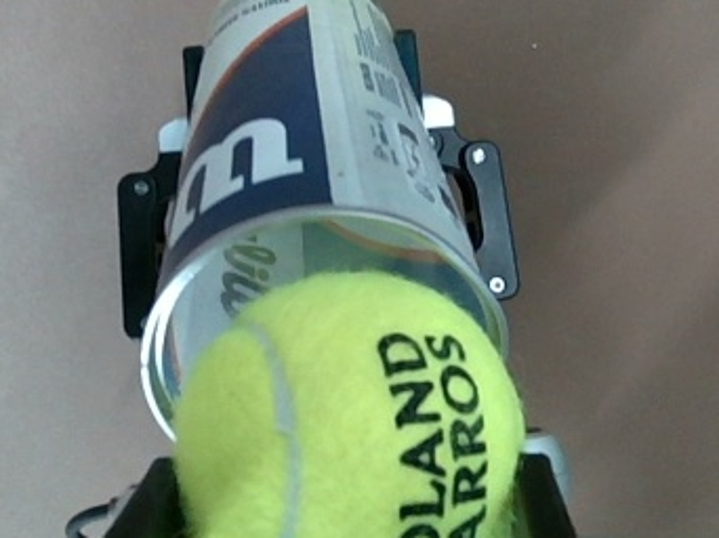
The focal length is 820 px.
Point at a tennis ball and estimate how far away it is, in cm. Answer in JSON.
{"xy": [350, 425], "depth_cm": 12.3}
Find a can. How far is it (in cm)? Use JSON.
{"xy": [312, 173], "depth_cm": 16.6}
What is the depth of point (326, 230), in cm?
18.1
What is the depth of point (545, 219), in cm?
41.1
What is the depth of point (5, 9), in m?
0.324
